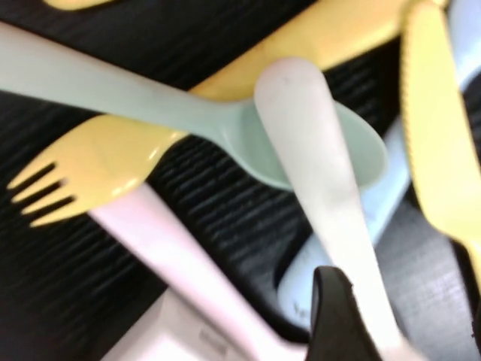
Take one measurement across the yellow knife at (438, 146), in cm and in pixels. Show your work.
Actual size ≈ 1.9 cm
Edge pixels: (408, 153), (472, 140)
Size in pixels = √((472 - 408)² + (153 - 140)²) = 65 px
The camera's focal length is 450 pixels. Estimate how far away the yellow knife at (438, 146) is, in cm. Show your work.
Distance = focal length · actual size / size in pixels = 450 · 1.9 / 65 = 13.2 cm
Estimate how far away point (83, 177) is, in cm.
15.0
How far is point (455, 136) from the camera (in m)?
0.141
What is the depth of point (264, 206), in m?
0.160
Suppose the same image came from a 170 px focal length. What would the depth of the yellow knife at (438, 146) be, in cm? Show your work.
Distance = focal length · actual size / size in pixels = 170 · 1.9 / 65 = 5.0 cm
